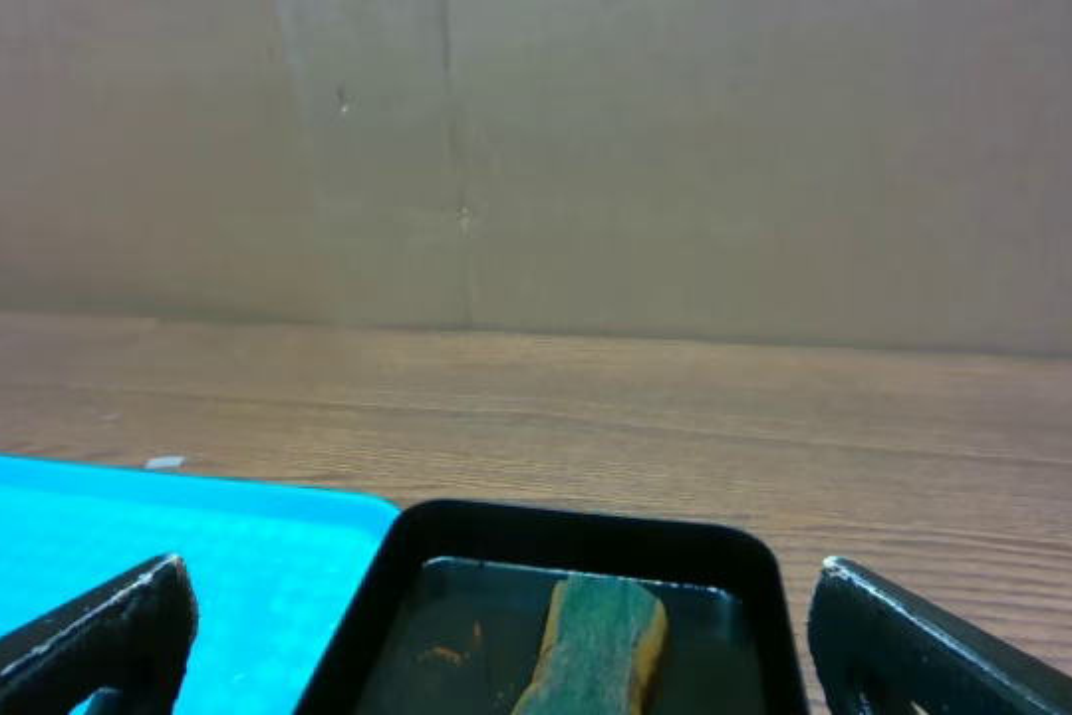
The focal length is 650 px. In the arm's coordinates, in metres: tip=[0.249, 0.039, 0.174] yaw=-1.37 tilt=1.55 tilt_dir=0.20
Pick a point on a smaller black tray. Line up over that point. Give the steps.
Smaller black tray: pixel (431, 654)
Spot straight below the gripper: below the picture
Error right in the picture ≈ -0.040 m
Error up in the picture ≈ 0.139 m
Picture right, in the arm's axes = (cos(yaw), sin(yaw)) = (cos(-1.37), sin(-1.37)) = (0.199, -0.980)
Picture up, in the arm's axes = (-sin(yaw), cos(yaw)) = (0.980, 0.199)
Move = error right × picture right + error up × picture up = -0.040 × (0.199, -0.980) + 0.139 × (0.980, 0.199) = (0.128, 0.067) m
Target = tip + move = (0.249, 0.039) + (0.128, 0.067) = (0.377, 0.106) m
Distance to move = √(0.128² + 0.067²) = 0.144 m
Lined up to begin with (within 0.02 m)? 0.144 ≥ 0.02, so no
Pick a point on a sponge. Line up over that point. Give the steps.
Sponge: pixel (608, 618)
Spot straight below the gripper: below the picture
Error right in the picture ≈ 0.040 m
Error up in the picture ≈ 0.133 m
Picture right, in the arm's axes = (cos(yaw), sin(yaw)) = (cos(-1.37), sin(-1.37)) = (0.199, -0.980)
Picture up, in the arm's axes = (-sin(yaw), cos(yaw)) = (0.980, 0.199)
Move = error right × picture right + error up × picture up = 0.040 × (0.199, -0.980) + 0.133 × (0.980, 0.199) = (0.138, -0.013) m
Target = tip + move = (0.249, 0.039) + (0.138, -0.013) = (0.387, 0.026) m
Distance to move = √(0.138² + (-0.013)²) = 0.139 m
Lined up to begin with (within 0.02 m)? 0.139 ≥ 0.02, so no
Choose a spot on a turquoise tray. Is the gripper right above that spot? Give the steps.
Turquoise tray: pixel (2, 533)
Spot straight below the gripper: below the picture
Error right in the picture ≈ -0.319 m
Error up in the picture ≈ 0.236 m
Picture right, in the arm's axes = (cos(yaw), sin(yaw)) = (cos(-1.37), sin(-1.37)) = (0.199, -0.980)
Picture up, in the arm's axes = (-sin(yaw), cos(yaw)) = (0.980, 0.199)
Move = error right × picture right + error up × picture up = -0.319 × (0.199, -0.980) + 0.236 × (0.980, 0.199) = (0.168, 0.360) m
Target = tip + move = (0.249, 0.039) + (0.168, 0.360) = (0.417, 0.399) m
Distance to move = √(0.168² + 0.360²) = 0.397 m
Lined up (within 0.02 m)? 0.397 ≥ 0.02, so no
